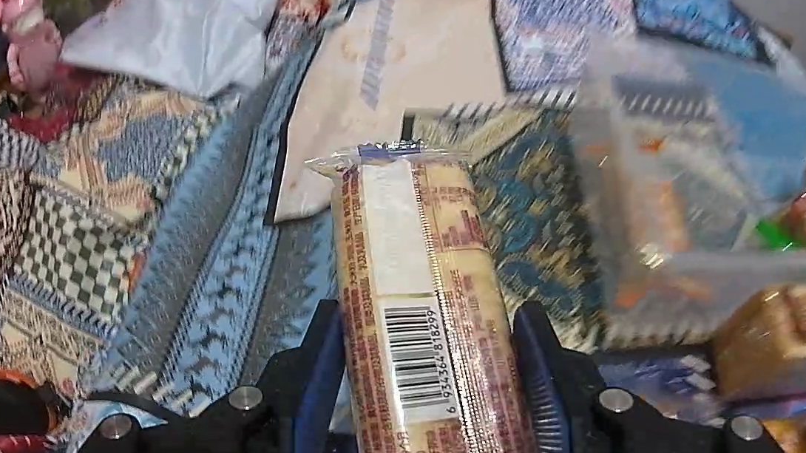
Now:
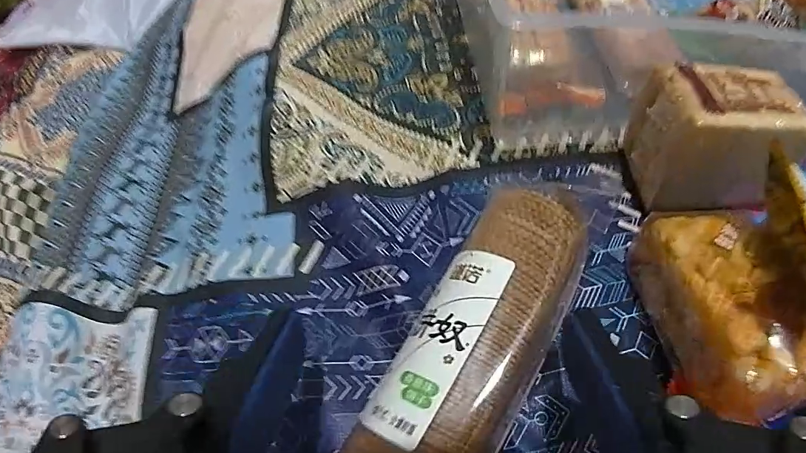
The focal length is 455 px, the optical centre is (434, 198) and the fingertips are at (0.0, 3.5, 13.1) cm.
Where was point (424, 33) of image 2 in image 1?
[545, 197]
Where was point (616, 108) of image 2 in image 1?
[714, 306]
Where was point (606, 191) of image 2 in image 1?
[695, 384]
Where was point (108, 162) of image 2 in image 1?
[203, 262]
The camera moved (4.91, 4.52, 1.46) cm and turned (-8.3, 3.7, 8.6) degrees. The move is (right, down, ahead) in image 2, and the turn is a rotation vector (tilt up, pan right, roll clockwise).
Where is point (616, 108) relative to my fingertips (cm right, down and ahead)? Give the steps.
Same point in image 1: (714, 306)
Lens distortion: too large to triangulate
Depth by eye ≈ 17.4 cm
Right of the camera ≈ 7.5 cm
Down from the camera ≈ -3.7 cm
Offset = (right, down, depth) - fingertips = (7.5, -3.7, 17.4) - (0.0, 3.5, 13.1) = (7.5, -7.2, 4.3) cm
Would the fingertips close on that exact spot? no
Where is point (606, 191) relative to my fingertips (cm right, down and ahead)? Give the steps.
Same point in image 1: (695, 384)
Lens distortion: too large to triangulate
Depth by eye ≈ 17.8 cm
Right of the camera ≈ 7.1 cm
Down from the camera ≈ -0.3 cm
Offset = (right, down, depth) - fingertips = (7.1, -0.3, 17.8) - (0.0, 3.5, 13.1) = (7.1, -3.8, 4.7) cm
Would the fingertips close on that exact spot? no
